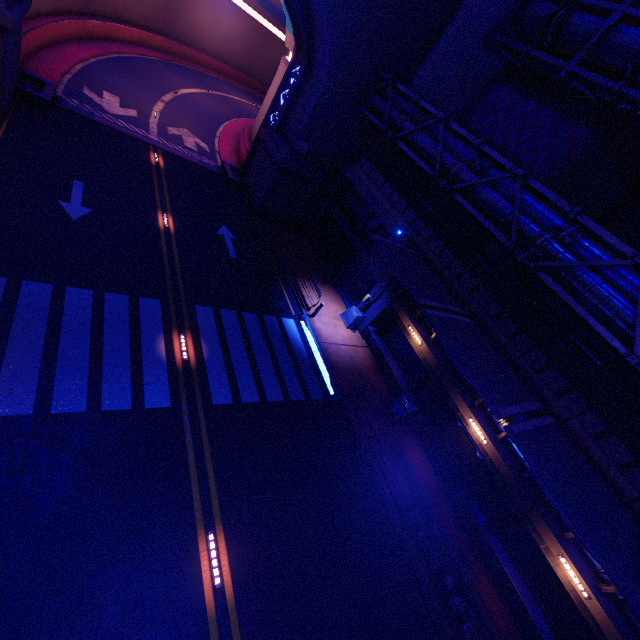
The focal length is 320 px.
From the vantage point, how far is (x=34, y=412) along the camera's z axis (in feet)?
25.8

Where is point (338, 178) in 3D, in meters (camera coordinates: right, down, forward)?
(1.27, -9.69, 21.91)

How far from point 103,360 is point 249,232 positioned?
40.5ft

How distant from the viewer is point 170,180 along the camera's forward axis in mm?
18641

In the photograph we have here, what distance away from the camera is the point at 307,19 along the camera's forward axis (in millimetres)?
17469

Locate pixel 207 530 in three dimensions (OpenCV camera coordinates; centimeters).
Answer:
(-290, 543, 825)

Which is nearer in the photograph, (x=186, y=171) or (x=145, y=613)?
(x=145, y=613)

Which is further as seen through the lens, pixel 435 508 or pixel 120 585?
pixel 435 508

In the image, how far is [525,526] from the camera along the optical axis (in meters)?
12.1

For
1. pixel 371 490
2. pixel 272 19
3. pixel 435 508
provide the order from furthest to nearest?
pixel 272 19 > pixel 435 508 > pixel 371 490

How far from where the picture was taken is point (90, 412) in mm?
8531

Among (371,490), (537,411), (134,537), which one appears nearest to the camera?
(134,537)

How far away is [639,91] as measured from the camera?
39.6ft

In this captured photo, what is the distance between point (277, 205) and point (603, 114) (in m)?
17.8

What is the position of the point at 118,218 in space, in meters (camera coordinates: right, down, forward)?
(-8.86, -4.46, 14.07)

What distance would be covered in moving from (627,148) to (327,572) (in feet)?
77.0

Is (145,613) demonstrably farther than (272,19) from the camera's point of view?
No

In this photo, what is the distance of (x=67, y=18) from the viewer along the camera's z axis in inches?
886

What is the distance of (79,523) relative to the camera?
7.01m

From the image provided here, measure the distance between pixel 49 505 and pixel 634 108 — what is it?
76.3 feet

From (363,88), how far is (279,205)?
335 inches

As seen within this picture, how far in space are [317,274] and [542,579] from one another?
17.5 m

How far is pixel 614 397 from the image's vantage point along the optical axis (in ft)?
36.6
